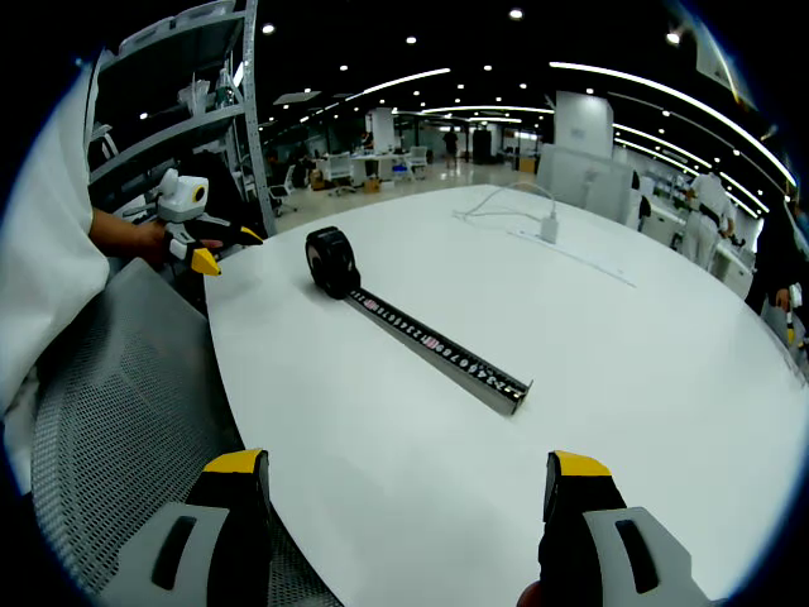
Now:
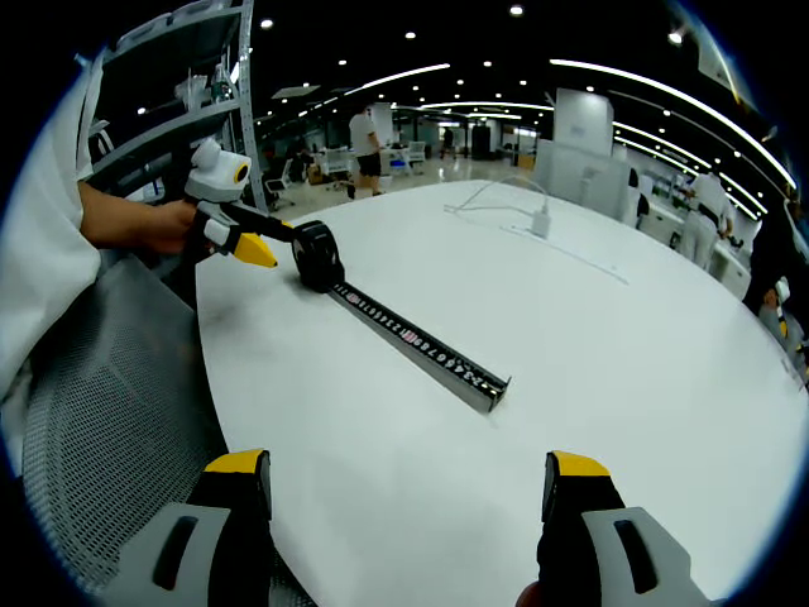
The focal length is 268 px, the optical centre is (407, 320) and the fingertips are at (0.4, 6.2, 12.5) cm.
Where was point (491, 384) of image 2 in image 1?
[514, 388]
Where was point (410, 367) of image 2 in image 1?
[431, 371]
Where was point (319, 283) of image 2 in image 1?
[335, 290]
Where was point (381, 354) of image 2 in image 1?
[399, 359]
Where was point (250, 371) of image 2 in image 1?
[263, 374]
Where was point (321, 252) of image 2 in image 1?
[338, 258]
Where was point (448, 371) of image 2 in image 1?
[470, 376]
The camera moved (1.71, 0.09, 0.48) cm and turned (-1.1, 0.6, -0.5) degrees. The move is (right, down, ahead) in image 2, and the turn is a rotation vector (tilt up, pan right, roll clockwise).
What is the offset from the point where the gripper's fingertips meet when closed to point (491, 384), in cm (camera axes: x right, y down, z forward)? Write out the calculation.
Match in image 1: (514, 388)
Lens distortion: too large to triangulate
Estimated depth ≈ 19.7 cm
Right of the camera ≈ 6.5 cm
Down from the camera ≈ 5.0 cm
Offset = (right, down, depth) − fingertips = (6.5, 5.0, 19.7) − (0.4, 6.2, 12.5) = (6.1, -1.2, 7.2) cm
Between the fingers? no
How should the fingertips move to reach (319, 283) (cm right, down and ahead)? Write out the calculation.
Match in image 1: (335, 290)
Lens distortion: too large to triangulate
Estimated depth ≈ 33.8 cm
Right of the camera ≈ -11.6 cm
Down from the camera ≈ -4.8 cm
Offset = (right, down, depth) − fingertips = (-11.6, -4.8, 33.8) − (0.4, 6.2, 12.5) = (-12.0, -11.0, 21.3) cm
Between the fingers? no
